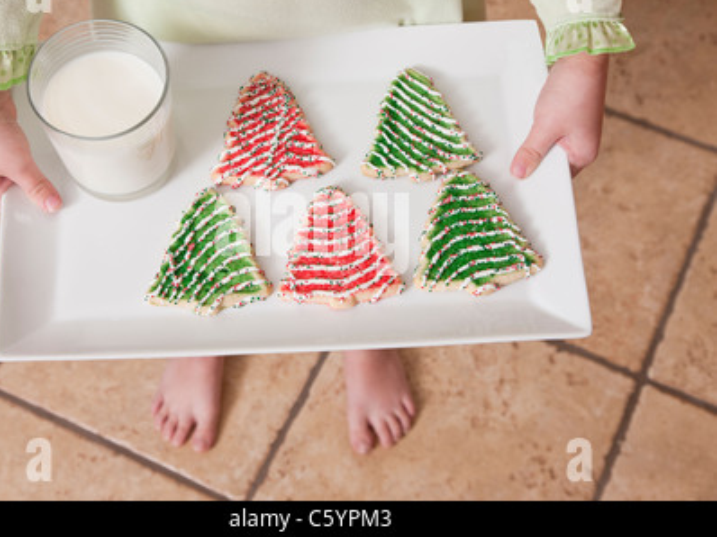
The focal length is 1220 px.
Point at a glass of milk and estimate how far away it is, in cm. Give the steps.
Location: (105, 107)
Edge pixels: (78, 24), (136, 197)
Size in pixels = sqrt((136 - 78)^2 + (197 - 24)^2) = 182 px
Physical size: about 10.8 cm
Distance = focal length * physical size / size in pixels = 1220 * 10.8 / 182 = 72.4 cm
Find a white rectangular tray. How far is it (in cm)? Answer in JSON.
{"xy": [337, 98], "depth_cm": 78.7}
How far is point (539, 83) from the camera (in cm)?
78.3
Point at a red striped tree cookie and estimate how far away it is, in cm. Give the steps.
Location: (337, 256)
Edge pixels: (316, 195), (355, 303)
Size in pixels = sqrt((355 - 316)^2 + (303 - 195)^2) = 115 px
Physical size: about 7.0 cm
Distance = focal length * physical size / size in pixels = 1220 * 7.0 / 115 = 74.3 cm
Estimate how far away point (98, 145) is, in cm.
70.1
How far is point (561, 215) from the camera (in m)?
0.745
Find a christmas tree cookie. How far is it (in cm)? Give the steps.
Location: (209, 262)
Edge pixels: (200, 314), (218, 195)
Size in pixels = sqrt((218 - 200)^2 + (314 - 195)^2) = 120 px
Physical size: about 7.3 cm
Distance = focal length * physical size / size in pixels = 1220 * 7.3 / 120 = 74.2 cm
